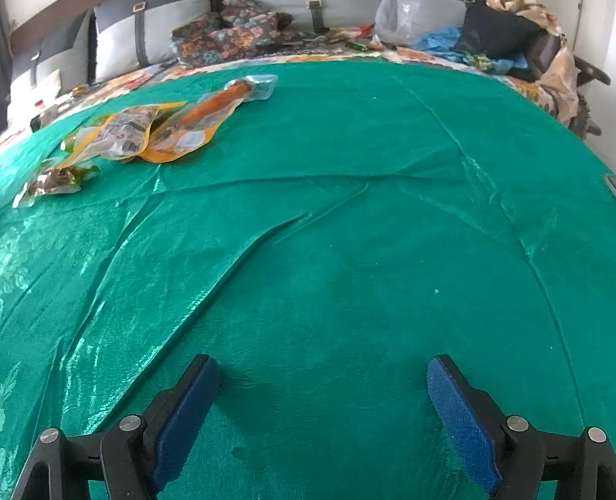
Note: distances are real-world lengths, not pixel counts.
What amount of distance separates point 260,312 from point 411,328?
0.067 metres

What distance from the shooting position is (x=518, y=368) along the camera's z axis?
10.7cm

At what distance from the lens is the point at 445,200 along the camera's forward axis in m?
0.182

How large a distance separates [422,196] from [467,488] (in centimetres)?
16.2

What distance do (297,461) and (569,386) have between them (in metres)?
0.128

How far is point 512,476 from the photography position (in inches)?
1.70

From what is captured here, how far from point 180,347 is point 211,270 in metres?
0.044

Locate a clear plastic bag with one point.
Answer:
[399, 4]

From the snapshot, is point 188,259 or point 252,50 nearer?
point 188,259

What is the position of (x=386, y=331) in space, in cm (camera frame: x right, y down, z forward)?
(3.3, 3.4, 12.6)

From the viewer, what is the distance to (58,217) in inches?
7.98

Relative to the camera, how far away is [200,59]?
76.3 cm

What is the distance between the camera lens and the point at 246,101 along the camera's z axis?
11.60 inches

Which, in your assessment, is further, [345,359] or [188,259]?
[188,259]

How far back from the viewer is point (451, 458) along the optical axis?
8.6cm

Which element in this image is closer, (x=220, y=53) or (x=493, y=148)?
(x=493, y=148)

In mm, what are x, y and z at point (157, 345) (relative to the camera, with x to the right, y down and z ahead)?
(-69, 42, 125)

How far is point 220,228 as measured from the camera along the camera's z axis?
17.3 cm
